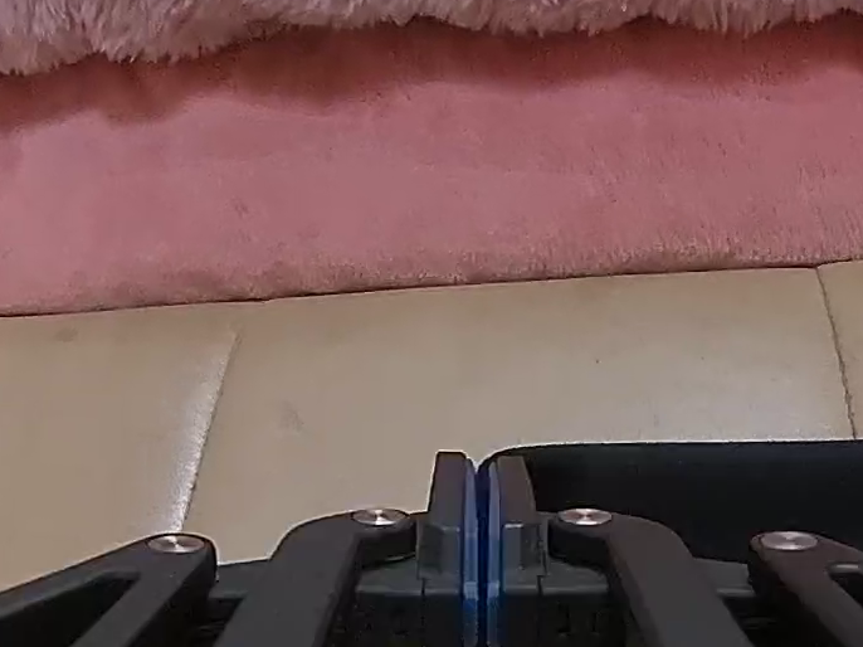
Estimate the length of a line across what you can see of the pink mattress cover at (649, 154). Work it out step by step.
Actual size ~ 8.8 cm
Edges: (637, 26), (661, 271)
Size in pixels = sqrt((661 - 637)**2 + (271 - 26)**2) = 246 px
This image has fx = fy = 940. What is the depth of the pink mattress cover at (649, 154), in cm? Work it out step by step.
Distance = focal length * actual size / size in pixels = 940 * 8.8 / 246 = 33.6 cm
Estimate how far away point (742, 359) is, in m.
0.28
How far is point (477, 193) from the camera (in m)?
0.32
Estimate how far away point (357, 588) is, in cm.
9.6
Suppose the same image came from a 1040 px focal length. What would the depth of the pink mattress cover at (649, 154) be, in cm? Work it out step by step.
Distance = focal length * actual size / size in pixels = 1040 * 8.8 / 246 = 37.2 cm
